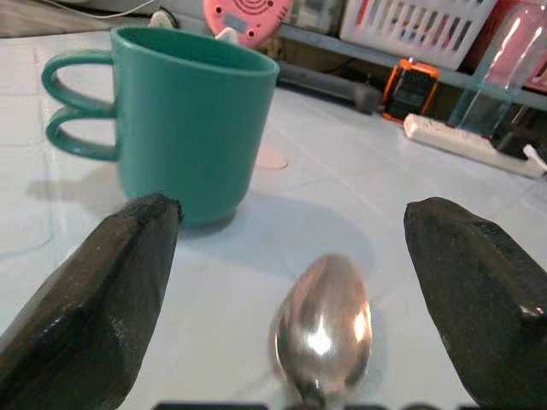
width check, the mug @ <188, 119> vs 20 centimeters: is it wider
Nope
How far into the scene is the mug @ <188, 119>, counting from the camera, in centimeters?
~15.2 centimeters
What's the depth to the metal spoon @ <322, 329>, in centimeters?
~14.2 centimeters
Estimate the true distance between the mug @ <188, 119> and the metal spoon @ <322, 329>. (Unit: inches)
~4.2 inches
